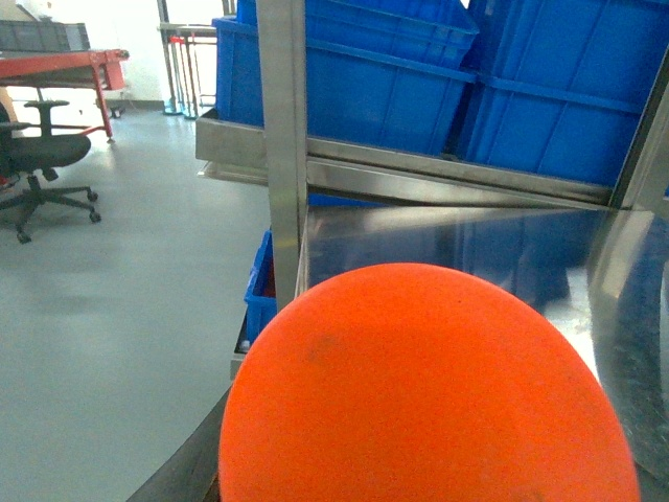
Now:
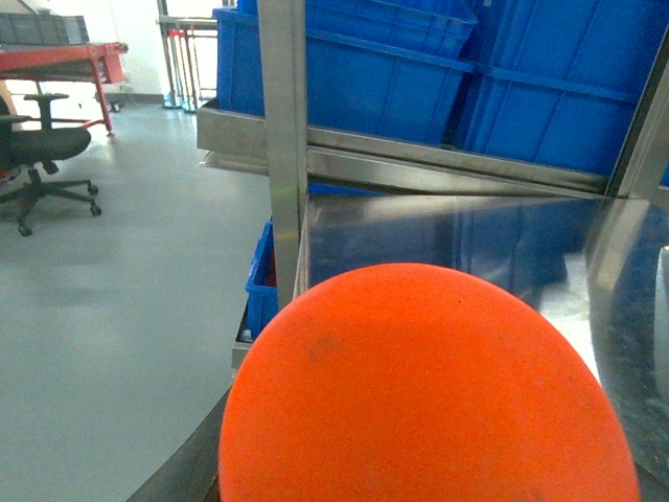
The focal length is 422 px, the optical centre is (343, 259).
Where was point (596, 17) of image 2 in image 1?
[599, 28]
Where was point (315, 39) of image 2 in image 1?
[315, 49]
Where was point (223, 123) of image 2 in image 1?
[222, 134]
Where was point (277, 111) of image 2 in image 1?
[277, 120]
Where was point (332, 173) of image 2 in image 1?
[333, 184]
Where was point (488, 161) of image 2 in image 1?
[490, 172]
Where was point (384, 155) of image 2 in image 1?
[385, 166]
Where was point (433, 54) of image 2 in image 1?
[434, 65]
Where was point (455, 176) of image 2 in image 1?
[456, 187]
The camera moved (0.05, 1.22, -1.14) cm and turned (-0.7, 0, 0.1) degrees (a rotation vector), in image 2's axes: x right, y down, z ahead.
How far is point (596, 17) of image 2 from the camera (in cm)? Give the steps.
Same point in image 1: (599, 28)
Lens distortion: small
Without the rotation = (599, 28) rotated by (0.7, 0, -0.1) degrees = (600, 21)
Disparity in x = 600 - 596 = 4 px, too small to triangulate
Estimated depth ≈ 68.4 cm
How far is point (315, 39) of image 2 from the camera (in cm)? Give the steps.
Same point in image 1: (315, 49)
Lens distortion: small
Without the rotation = (315, 49) rotated by (0.7, 0, -0.1) degrees = (314, 43)
Disparity in y = 43 - 39 = 4 px, too small to triangulate
Estimated depth ≈ 73.4 cm
